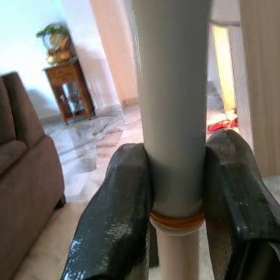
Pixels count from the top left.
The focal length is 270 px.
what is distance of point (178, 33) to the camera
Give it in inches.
2.6 inches

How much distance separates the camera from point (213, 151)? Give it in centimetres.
8.4 centimetres

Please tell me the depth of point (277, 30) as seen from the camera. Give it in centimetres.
108.9 centimetres

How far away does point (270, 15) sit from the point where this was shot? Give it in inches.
42.0 inches

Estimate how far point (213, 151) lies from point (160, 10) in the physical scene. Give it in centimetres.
4.4 centimetres

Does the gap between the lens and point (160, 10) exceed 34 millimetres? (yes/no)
yes

